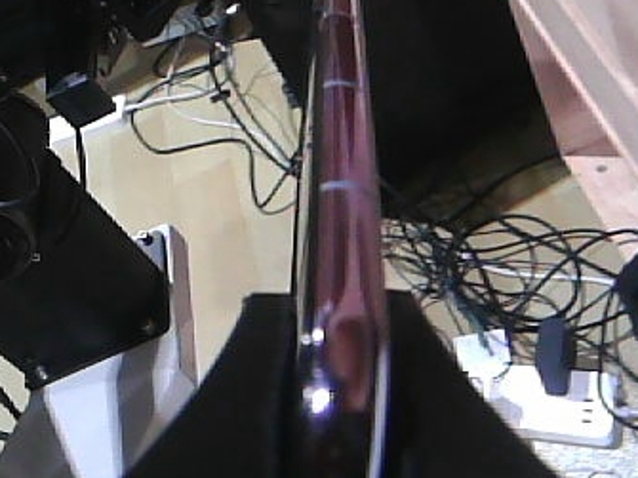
From where the picture was taken, the spot at pixel (231, 101) is about 6.2 feet away.
Looking through the camera, the spot at pixel (216, 155) is about 6.0 feet away.
Of the two, the spot at pixel (408, 299) and the spot at pixel (623, 94), the farther is the spot at pixel (623, 94).
In the comparison between the spot at pixel (239, 278) and the spot at pixel (172, 256), the closer to the camera is the spot at pixel (172, 256).
